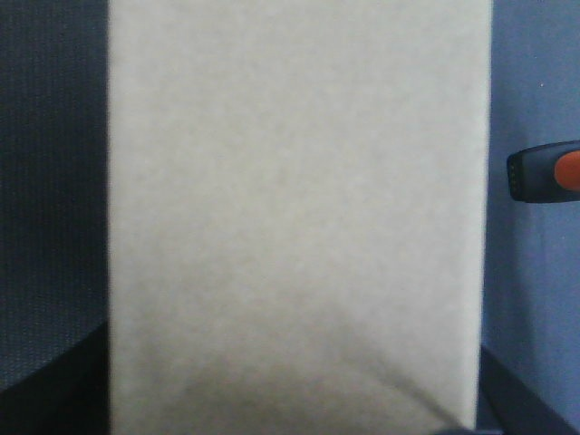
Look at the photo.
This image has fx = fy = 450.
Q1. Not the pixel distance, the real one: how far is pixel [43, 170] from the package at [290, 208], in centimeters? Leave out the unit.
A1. 16.2

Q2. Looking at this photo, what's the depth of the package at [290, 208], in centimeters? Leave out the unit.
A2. 6.9

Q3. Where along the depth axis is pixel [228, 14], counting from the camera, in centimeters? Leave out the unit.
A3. 6.8

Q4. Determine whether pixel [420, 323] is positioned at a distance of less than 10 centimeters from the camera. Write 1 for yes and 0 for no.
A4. 1

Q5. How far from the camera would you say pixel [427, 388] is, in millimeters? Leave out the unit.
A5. 68

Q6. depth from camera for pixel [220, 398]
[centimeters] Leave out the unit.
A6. 6.9

